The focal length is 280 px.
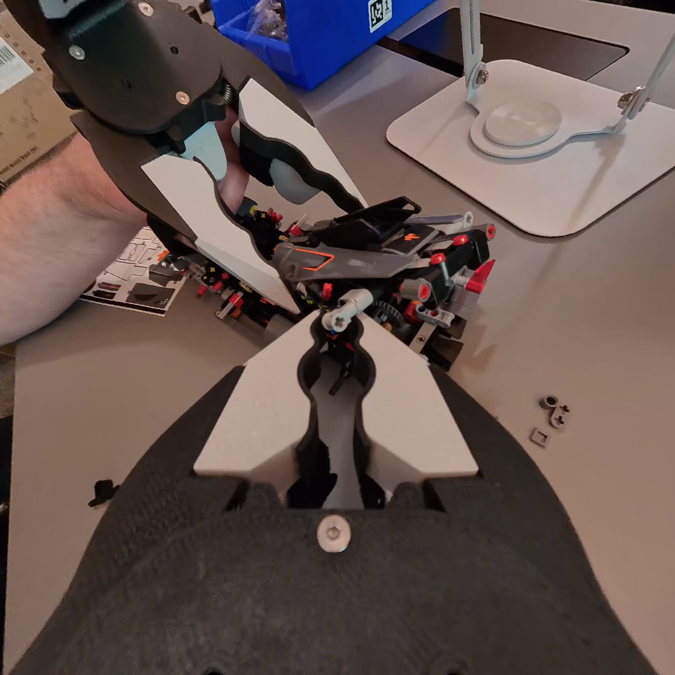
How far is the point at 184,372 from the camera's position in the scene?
0.242m

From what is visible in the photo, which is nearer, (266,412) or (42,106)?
(266,412)

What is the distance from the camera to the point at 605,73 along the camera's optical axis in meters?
0.275

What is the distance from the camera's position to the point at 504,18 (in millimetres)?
357

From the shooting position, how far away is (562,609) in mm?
41

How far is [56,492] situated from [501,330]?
356 mm

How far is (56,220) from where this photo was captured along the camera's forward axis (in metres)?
0.218

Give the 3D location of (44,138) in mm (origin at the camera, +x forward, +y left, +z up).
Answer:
(473, 489, 332)

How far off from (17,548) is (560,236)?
46.5cm

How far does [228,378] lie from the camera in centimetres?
8.8

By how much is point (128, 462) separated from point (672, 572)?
0.326 metres

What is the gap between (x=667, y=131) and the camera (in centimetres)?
22.5

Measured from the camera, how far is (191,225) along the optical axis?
142 millimetres

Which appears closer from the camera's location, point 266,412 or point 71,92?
point 266,412

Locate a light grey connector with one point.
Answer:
(347, 308)

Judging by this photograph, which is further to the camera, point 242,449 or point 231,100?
point 231,100

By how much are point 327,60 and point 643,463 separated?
0.521m

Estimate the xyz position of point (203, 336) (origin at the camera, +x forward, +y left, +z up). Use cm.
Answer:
(25.4, 12.1, 0.1)
